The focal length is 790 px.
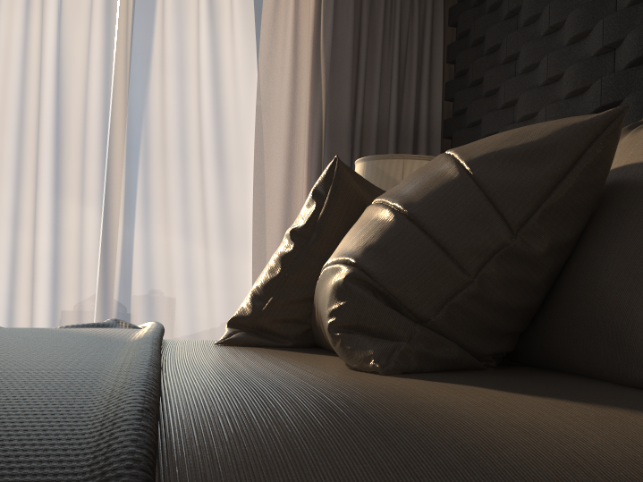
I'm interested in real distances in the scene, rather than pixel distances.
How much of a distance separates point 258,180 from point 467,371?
2796mm

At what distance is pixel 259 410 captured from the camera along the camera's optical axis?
72 cm

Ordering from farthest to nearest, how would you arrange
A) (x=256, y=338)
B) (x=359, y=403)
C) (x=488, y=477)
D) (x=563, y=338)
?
(x=256, y=338)
(x=563, y=338)
(x=359, y=403)
(x=488, y=477)

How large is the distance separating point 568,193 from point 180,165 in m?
2.86

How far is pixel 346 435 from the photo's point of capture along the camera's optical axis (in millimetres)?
650

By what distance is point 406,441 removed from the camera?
642 mm

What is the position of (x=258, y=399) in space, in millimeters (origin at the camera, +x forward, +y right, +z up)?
(773, -60, -153)

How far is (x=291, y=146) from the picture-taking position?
3.90 m

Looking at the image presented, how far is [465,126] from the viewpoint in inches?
151

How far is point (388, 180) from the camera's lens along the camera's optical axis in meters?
2.71

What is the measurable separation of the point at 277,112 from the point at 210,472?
3.42 metres

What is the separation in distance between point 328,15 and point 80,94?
1.25 m

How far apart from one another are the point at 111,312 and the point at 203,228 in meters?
0.56

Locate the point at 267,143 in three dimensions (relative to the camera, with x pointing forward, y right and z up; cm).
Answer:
(387, -25, 47)

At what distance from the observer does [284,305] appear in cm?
161

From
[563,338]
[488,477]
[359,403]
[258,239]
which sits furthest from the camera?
[258,239]

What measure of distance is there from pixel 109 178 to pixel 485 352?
276 centimetres

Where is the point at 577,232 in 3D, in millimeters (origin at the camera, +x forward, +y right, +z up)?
(1146, 383, 14)

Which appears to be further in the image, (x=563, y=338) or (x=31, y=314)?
(x=31, y=314)

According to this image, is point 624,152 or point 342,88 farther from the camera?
point 342,88

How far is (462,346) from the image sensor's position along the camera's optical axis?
45.2 inches

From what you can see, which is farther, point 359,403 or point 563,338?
point 563,338

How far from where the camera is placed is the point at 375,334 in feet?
3.66
